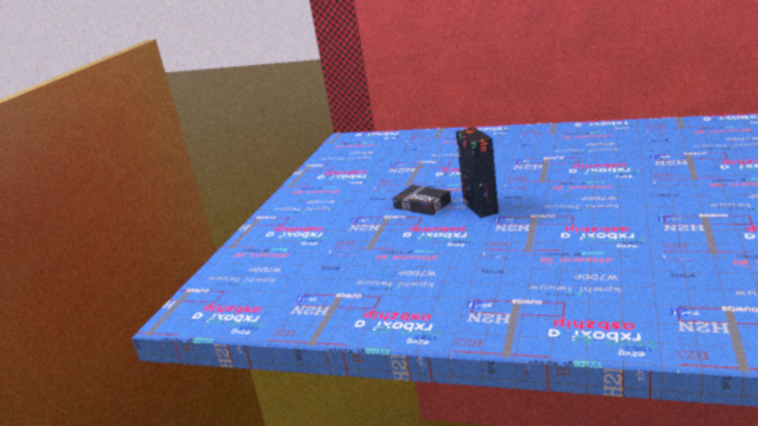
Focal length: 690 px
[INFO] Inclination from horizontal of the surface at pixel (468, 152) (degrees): 90°
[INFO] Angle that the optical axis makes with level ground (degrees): 25°
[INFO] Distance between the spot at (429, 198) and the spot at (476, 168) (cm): 8.1 centimeters
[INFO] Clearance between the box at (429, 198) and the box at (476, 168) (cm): 1.6 centimeters
